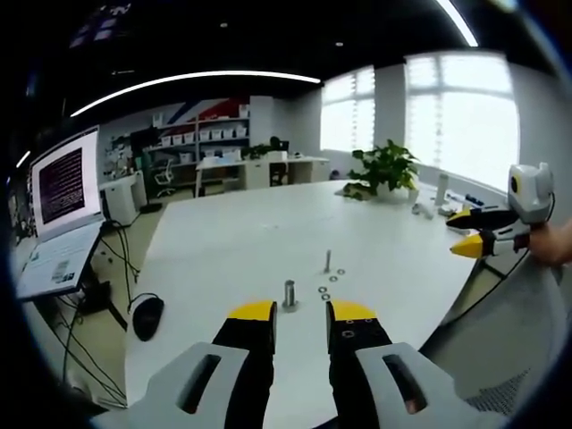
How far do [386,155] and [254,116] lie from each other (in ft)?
15.970

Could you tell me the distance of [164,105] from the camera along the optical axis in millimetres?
3547

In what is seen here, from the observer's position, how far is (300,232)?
661 mm

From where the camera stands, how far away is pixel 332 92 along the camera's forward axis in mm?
3573

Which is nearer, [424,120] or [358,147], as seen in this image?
[424,120]

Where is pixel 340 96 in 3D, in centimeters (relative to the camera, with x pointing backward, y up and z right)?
(-341.8, 261.4, 89.6)

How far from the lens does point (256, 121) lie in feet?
15.812

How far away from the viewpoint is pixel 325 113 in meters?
3.941

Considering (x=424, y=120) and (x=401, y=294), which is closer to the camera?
(x=401, y=294)

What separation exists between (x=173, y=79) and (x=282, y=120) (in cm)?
348.9

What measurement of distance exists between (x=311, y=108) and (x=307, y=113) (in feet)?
0.767

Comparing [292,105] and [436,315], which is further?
[292,105]

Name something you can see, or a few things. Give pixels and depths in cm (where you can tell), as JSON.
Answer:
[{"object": "potted plant", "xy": [384, 168], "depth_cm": 92.1}, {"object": "computer mouse", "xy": [147, 316]}, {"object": "laptop", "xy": [63, 210]}, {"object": "threaded stud", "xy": [328, 260], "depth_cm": 44.6}, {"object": "thick stud", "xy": [289, 294], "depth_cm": 32.9}]

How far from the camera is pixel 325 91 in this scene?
3.772 metres

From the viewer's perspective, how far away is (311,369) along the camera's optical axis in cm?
22.4

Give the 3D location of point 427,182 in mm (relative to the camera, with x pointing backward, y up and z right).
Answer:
(-2139, 484, 1781)

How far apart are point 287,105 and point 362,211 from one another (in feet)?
18.295

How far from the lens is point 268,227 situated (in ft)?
2.293
